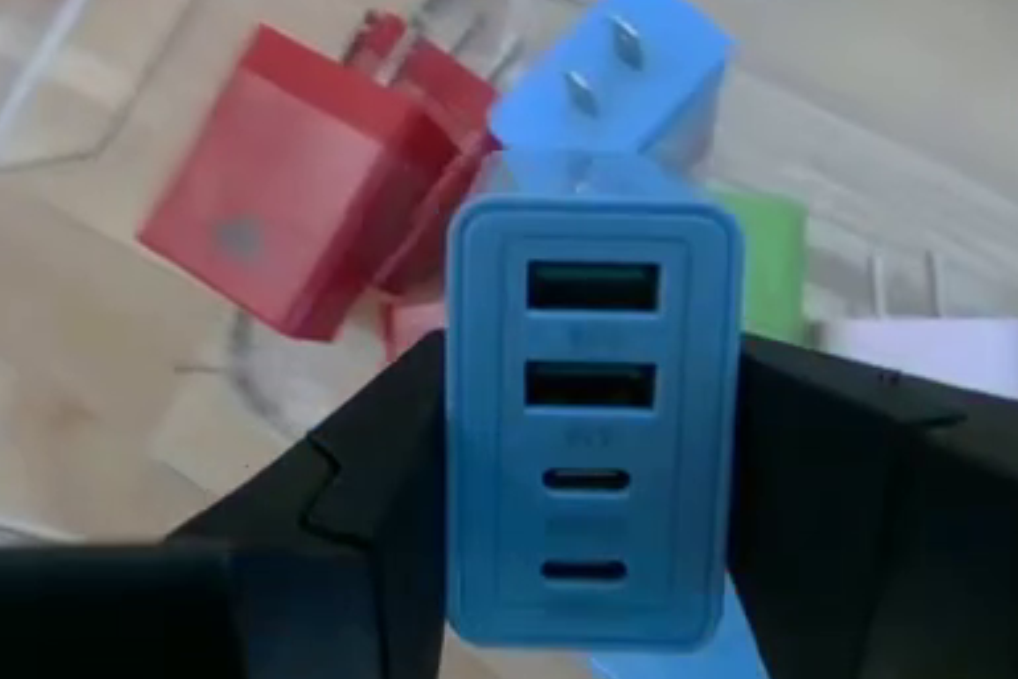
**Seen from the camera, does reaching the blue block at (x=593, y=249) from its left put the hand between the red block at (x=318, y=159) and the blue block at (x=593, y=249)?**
yes

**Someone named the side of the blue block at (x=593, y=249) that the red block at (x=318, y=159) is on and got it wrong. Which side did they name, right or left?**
right

